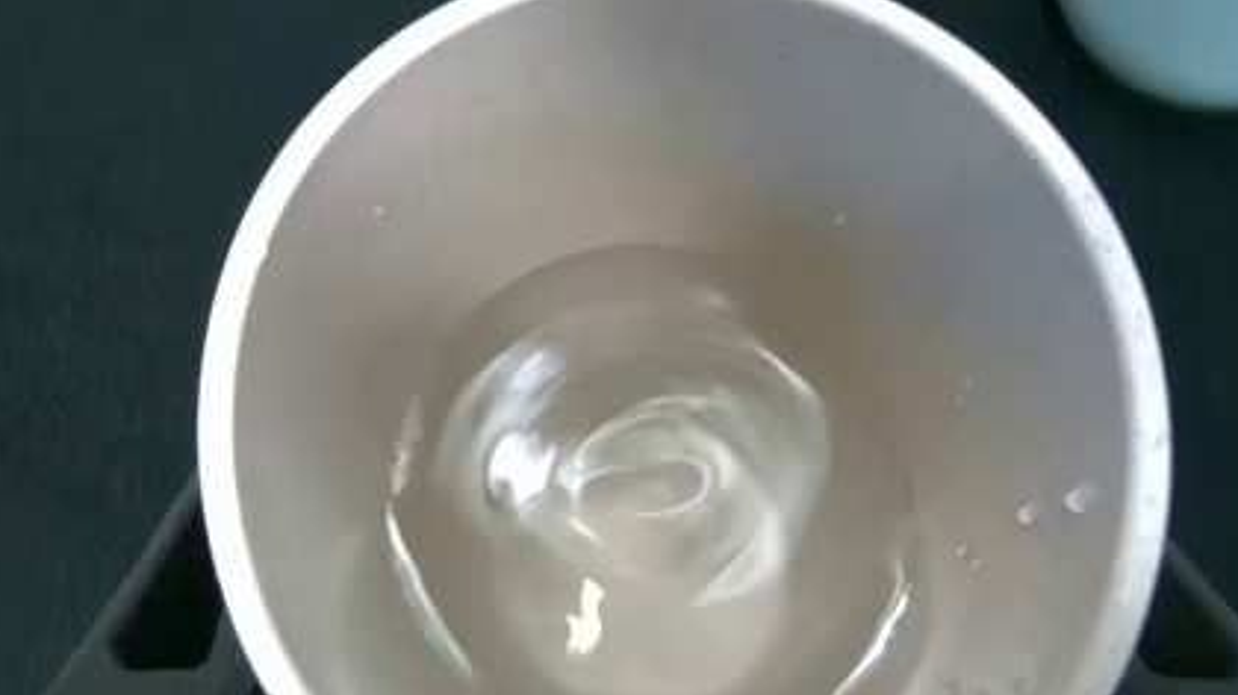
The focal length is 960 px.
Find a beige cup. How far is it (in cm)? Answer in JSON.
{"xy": [688, 101], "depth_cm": 9.5}
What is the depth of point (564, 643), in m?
0.119
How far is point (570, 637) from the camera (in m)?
0.119
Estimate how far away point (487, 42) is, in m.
0.085
